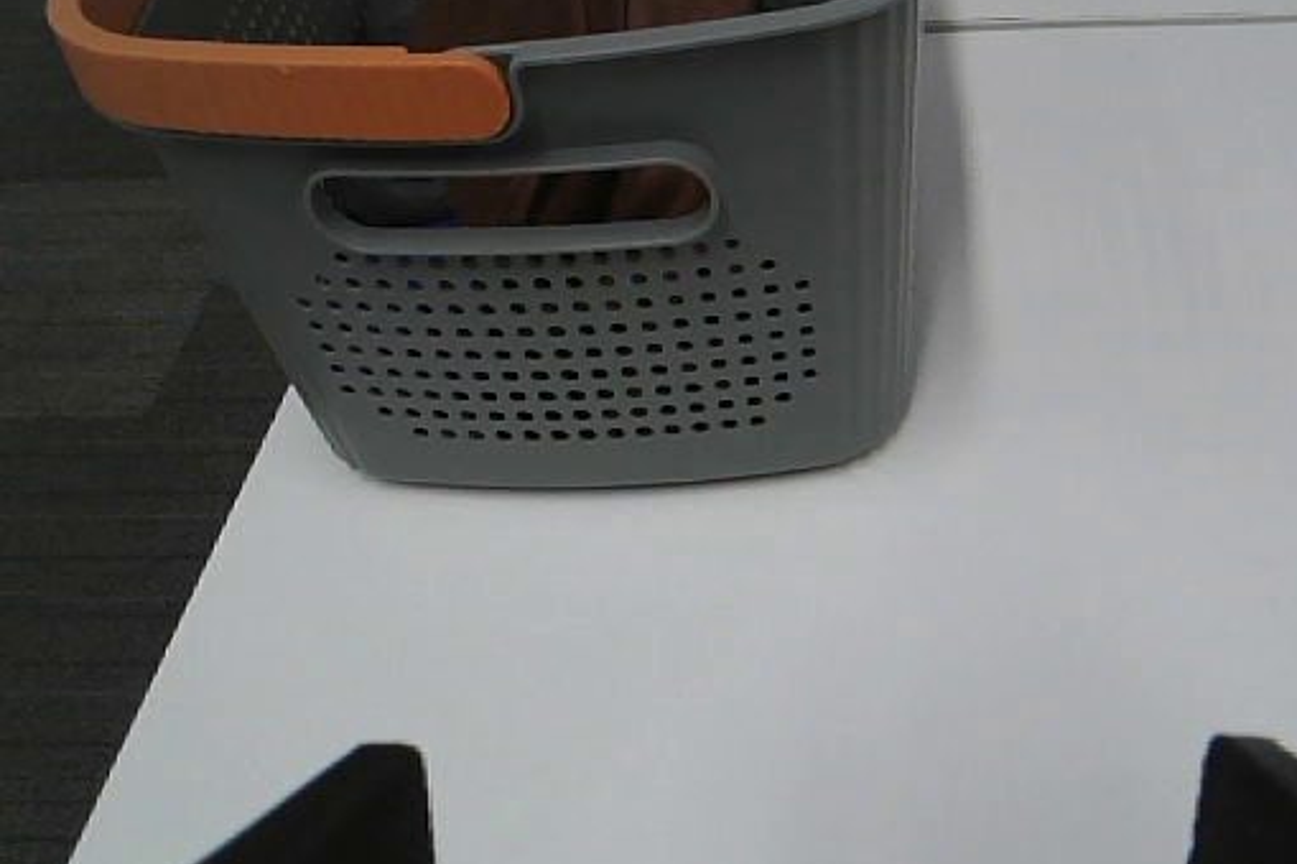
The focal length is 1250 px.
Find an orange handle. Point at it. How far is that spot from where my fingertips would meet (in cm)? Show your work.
Where the fingertips would meet: pixel (810, 830), depth ≈ 12.1 cm
Orange handle: pixel (268, 77), depth ≈ 32.3 cm
Forward = object depth − fingertip depth = 32.3 − 12.1 = 20.2 cm
Right of the fingertips ≈ -13.8 cm
Down from the fingertips ≈ -13.9 cm
Distance = √(forward² + right² + down²) = √(20.2² + (-13.8)² + (-13.9)²) = 28.1 cm
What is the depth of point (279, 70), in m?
0.32
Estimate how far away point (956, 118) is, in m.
0.63
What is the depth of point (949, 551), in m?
0.46
